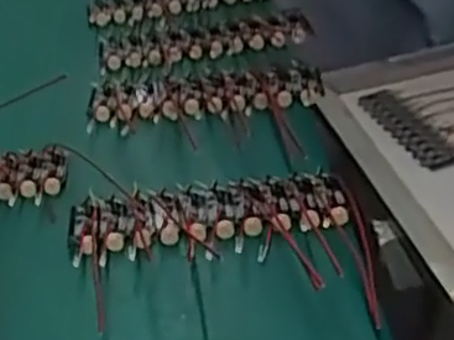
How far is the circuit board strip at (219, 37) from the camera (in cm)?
61.8
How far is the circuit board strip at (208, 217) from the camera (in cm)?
45.5
